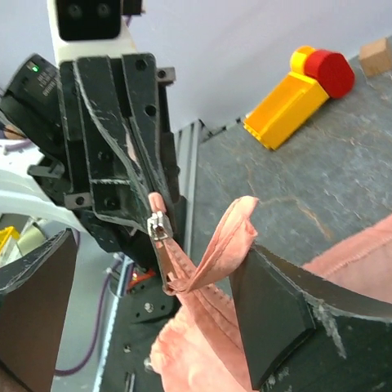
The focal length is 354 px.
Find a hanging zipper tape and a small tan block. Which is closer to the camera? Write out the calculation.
Hanging zipper tape: at (177, 265), depth ~ 15.1 cm
Small tan block: at (376, 55), depth ~ 42.4 cm
Depths: 15.1 < 42.4
Closer to the camera: hanging zipper tape
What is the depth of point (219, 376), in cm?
30.2
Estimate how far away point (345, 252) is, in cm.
31.8
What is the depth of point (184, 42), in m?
0.602
